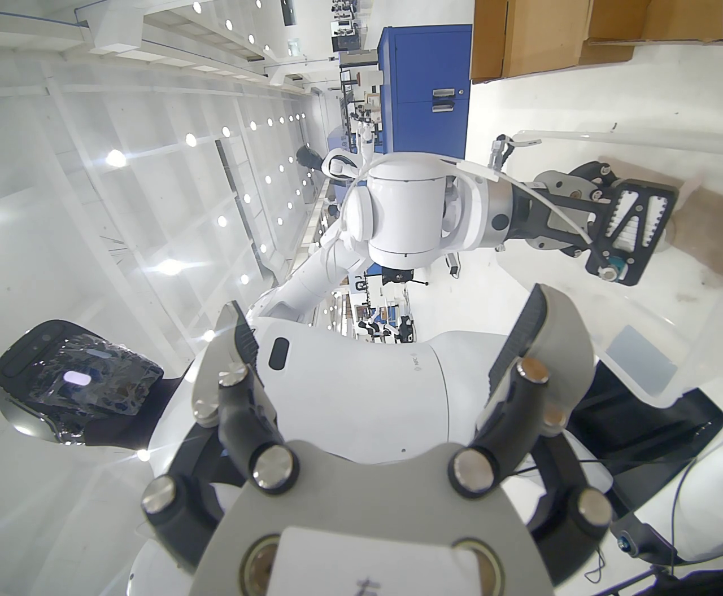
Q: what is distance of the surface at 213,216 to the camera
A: Looks like 4.89 meters.
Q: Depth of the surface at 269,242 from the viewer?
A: It's roughly 6.53 meters from the lens.
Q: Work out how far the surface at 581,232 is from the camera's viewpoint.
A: I'd estimate 0.20 meters.
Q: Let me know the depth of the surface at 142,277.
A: Maybe 3.50 meters.
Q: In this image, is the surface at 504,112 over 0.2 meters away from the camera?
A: yes
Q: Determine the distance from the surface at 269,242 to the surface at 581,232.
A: It's about 6.91 meters.
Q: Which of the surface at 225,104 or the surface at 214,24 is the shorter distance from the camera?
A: That would be the surface at 214,24.
